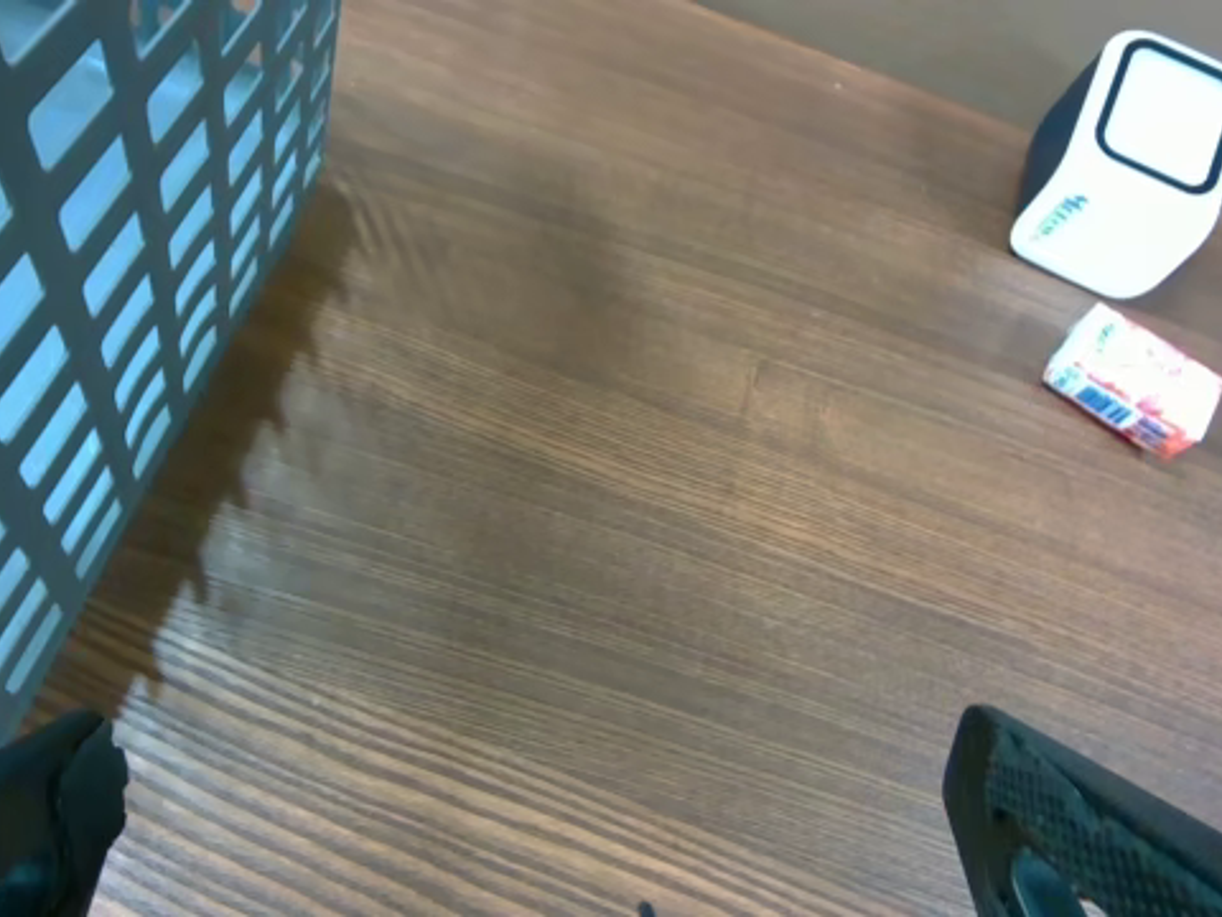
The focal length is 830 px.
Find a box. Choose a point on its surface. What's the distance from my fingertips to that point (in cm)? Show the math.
Where the fingertips would meet: at (527, 752), depth ~ 9.5 cm
Box: at (1134, 383), depth ~ 41.9 cm
Ahead = object depth - fingertip depth = 41.9 - 9.5 = 32.4 cm
Right of the fingertips ~ 30.8 cm
Down from the fingertips ~ -7.3 cm
Distance = sqrt(ahead**2 + right**2 + down**2) = sqrt(32.4**2 + 30.8**2 + (-7.3)**2) = 45.3 cm
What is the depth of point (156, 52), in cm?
17.5
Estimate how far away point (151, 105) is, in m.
0.182
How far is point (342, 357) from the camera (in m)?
0.363
